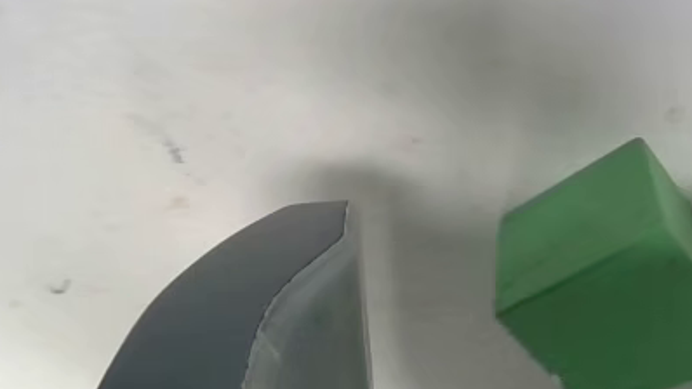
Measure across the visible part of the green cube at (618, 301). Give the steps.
Real size ~ 5.4 cm
Edge pixels: (551, 188), (670, 388)
Size in pixels = sqrt((670 - 551)**2 + (388 - 188)**2) = 233 px
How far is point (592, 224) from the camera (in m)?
0.146
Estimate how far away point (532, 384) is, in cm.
21.2
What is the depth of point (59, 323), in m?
0.240
